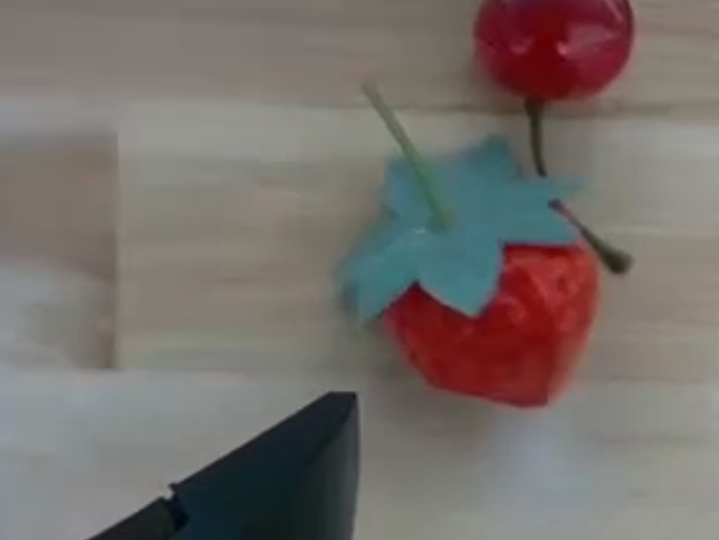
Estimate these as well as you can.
range to the point at (121, 193): 14.1 centimeters
depth to the point at (172, 70): 13.9 centimeters
distance from camera to the point at (533, 477): 14.1 centimeters
spatial distance the point at (172, 70) to the point at (615, 518): 10.7 centimeters
